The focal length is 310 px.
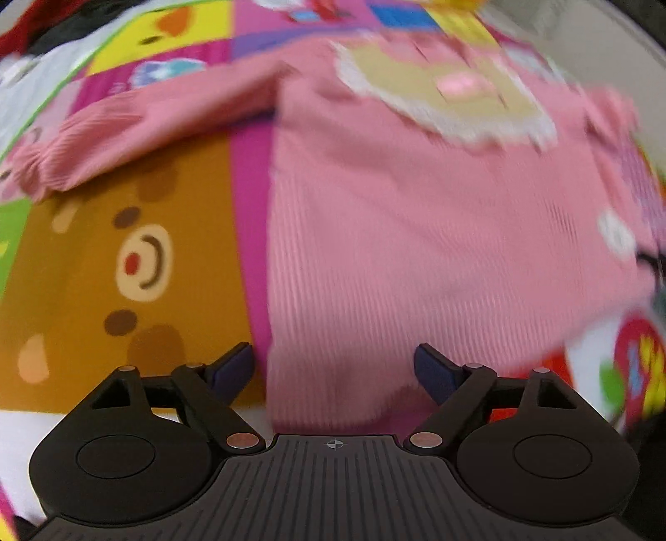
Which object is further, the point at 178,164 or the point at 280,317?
the point at 178,164

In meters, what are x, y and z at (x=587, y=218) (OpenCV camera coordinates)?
(0.216, -0.049, 0.197)

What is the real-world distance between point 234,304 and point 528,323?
174 millimetres

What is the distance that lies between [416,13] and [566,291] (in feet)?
1.449

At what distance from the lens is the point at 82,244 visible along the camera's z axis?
162 millimetres

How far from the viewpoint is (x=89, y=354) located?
135mm

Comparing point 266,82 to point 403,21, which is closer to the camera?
point 266,82

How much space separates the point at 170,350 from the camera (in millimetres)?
145

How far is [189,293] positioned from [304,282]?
6.6 centimetres

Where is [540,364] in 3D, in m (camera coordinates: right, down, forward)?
(0.131, 0.056, 0.160)

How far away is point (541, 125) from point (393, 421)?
0.289 m

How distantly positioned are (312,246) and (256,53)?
24.5cm

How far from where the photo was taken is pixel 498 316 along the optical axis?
164 millimetres

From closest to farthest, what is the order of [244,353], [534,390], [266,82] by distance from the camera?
[534,390] < [244,353] < [266,82]

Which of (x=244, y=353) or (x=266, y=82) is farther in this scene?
(x=266, y=82)

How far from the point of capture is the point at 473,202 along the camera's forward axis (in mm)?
187

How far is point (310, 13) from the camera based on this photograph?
30.7 cm

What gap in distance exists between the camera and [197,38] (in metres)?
0.269

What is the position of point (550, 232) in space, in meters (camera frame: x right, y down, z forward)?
(0.160, -0.032, 0.188)

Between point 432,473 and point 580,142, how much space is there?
0.357 metres

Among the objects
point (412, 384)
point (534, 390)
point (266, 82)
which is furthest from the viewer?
point (266, 82)

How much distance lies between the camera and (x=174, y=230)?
0.174 meters

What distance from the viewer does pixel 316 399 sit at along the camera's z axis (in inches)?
5.61
